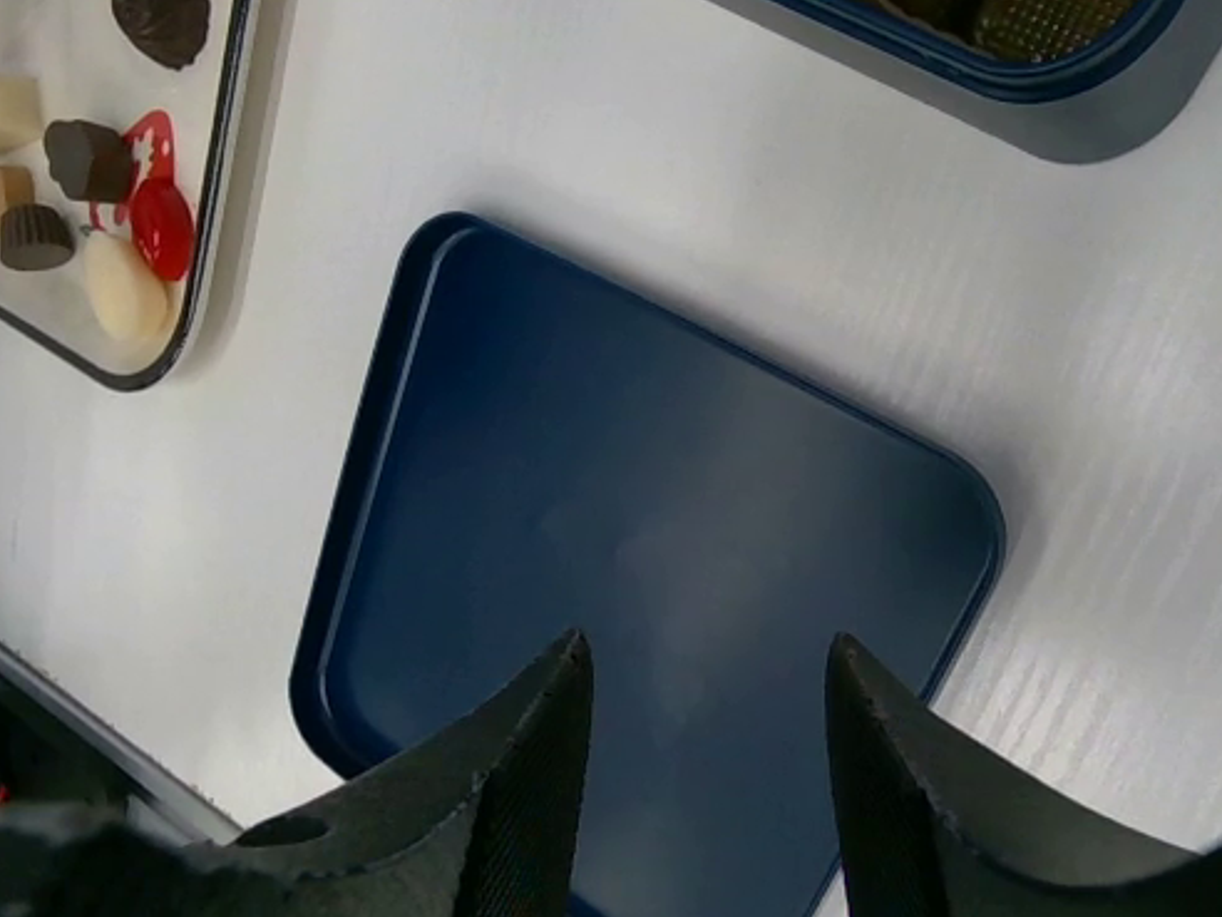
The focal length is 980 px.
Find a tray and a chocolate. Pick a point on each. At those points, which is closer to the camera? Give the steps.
Tray: pixel (38, 18), depth ~ 34.4 cm
Chocolate: pixel (160, 3), depth ~ 29.8 cm
Compare the depths: 29.8 < 34.4
Answer: chocolate
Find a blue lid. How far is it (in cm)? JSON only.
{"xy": [567, 458], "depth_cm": 27.0}
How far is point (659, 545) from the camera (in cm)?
26.1
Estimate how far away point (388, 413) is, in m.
0.297
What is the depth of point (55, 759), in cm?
40.6
